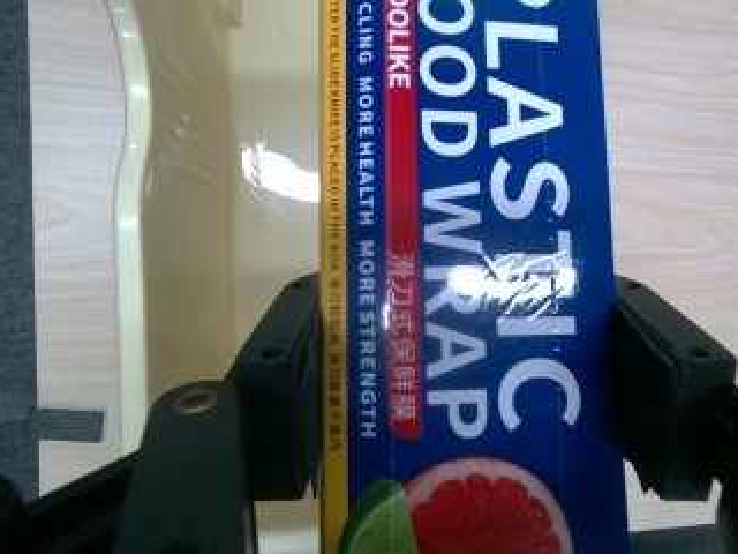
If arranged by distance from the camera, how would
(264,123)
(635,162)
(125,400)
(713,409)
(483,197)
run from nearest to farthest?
(713,409) → (483,197) → (125,400) → (264,123) → (635,162)

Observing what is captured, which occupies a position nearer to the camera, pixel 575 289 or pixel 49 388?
pixel 575 289

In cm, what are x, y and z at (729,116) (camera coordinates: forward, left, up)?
(38.1, -29.4, 13.1)

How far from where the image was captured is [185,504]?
0.052m

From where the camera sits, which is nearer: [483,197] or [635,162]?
[483,197]

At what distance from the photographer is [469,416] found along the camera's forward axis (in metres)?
0.083

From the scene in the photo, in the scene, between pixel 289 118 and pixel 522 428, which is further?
pixel 289 118

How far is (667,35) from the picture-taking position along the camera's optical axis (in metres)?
0.372

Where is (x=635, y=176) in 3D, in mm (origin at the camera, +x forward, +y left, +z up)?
(375, -209, 79)

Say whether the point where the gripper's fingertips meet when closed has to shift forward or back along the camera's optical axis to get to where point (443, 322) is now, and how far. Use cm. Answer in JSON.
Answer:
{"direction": "back", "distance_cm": 2.5}

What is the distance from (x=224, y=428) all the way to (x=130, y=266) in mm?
150

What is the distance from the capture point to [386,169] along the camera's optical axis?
89 millimetres

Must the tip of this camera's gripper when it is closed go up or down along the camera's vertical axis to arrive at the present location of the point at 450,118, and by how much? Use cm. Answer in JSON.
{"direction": "up", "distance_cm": 3.5}

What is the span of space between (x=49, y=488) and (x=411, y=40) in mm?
380

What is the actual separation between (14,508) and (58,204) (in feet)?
1.079

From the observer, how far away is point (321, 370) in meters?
0.085

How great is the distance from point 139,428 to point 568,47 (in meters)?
0.192

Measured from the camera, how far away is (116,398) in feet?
1.134

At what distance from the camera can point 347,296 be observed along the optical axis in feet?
0.284

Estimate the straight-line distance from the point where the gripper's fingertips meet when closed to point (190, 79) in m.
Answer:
0.212

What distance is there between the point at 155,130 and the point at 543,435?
19.3 cm

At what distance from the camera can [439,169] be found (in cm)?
8.9

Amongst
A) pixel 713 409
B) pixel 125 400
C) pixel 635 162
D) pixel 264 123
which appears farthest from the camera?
pixel 635 162

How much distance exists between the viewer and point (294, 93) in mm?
344

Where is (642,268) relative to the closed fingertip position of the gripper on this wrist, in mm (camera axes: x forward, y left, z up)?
(268, -197, 13)

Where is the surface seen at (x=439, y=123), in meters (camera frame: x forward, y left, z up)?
(0.090, -0.013, 0.028)

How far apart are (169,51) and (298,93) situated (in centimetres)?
12.3
